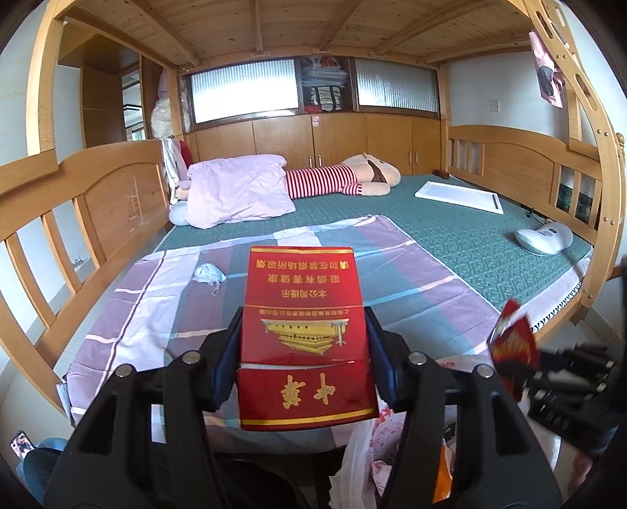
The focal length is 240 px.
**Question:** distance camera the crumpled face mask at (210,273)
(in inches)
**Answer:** 23.7 in

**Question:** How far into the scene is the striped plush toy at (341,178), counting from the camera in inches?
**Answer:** 48.5 in

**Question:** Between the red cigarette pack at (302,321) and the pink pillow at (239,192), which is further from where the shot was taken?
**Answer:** the pink pillow

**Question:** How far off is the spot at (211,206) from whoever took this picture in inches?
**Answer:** 38.5 in

